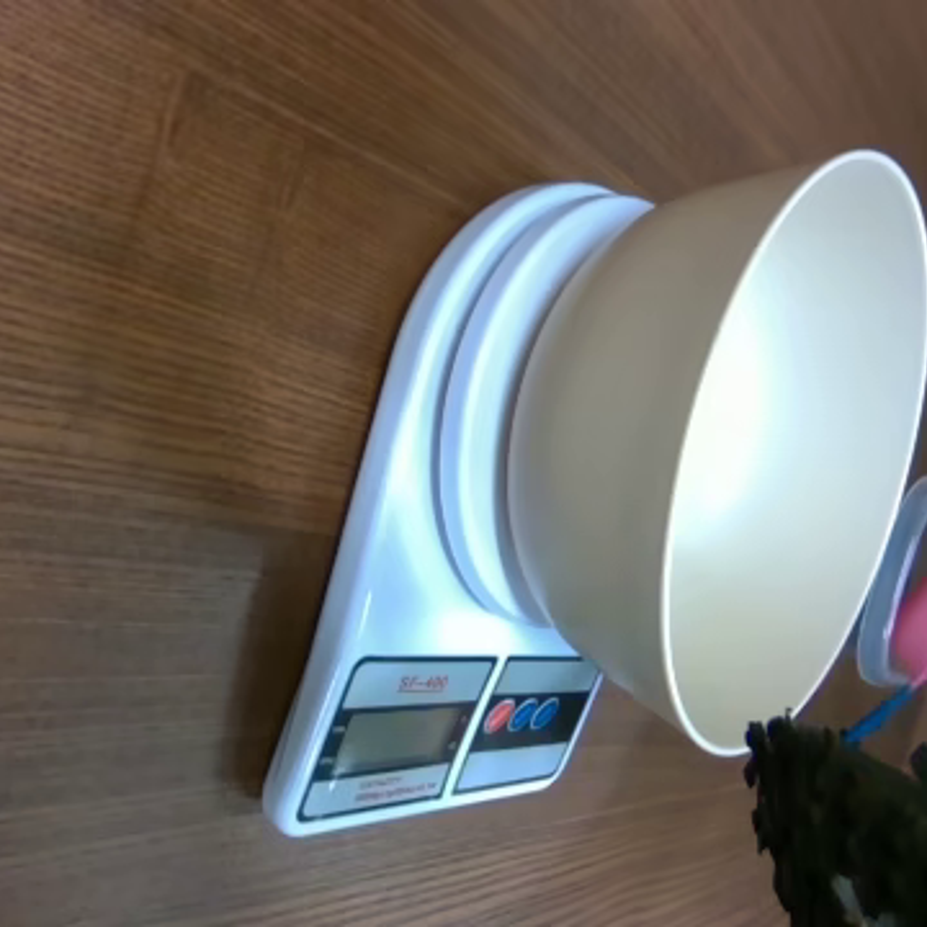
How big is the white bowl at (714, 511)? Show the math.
Physical size ≈ 13.0 cm
Opposite edges: (627, 688), (801, 168)
Size in the image = √((801 − 627)² + (688 − 168)²) = 548 px
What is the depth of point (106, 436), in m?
0.198
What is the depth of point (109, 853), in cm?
22.5
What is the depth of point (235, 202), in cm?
20.7
